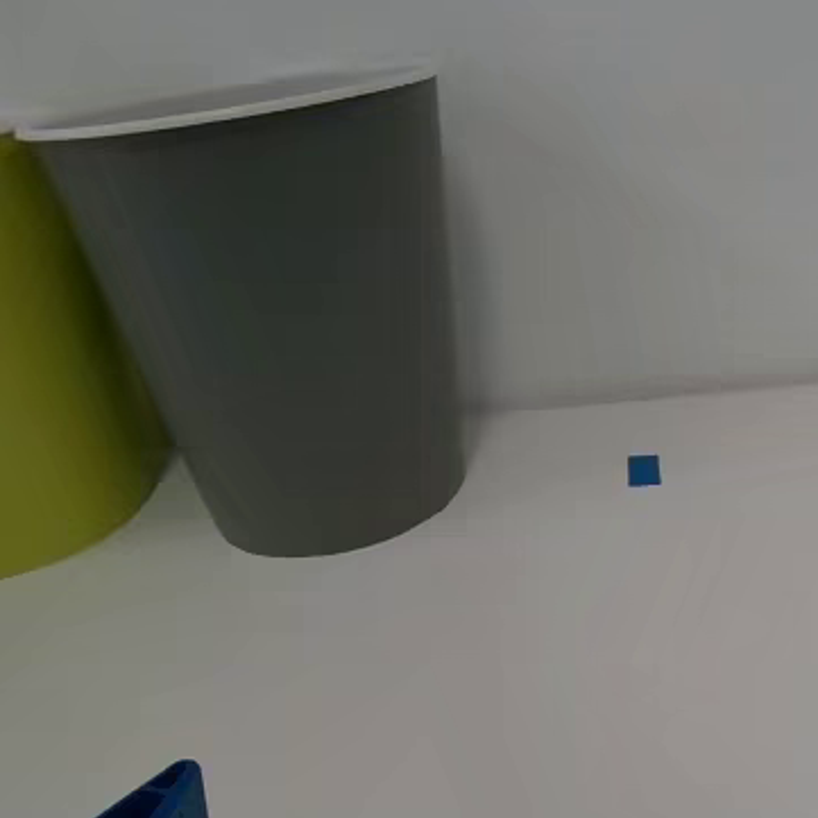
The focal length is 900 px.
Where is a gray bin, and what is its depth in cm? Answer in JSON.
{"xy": [288, 295], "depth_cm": 41.2}
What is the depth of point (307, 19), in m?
0.514
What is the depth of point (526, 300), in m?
0.596
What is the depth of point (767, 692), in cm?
36.5
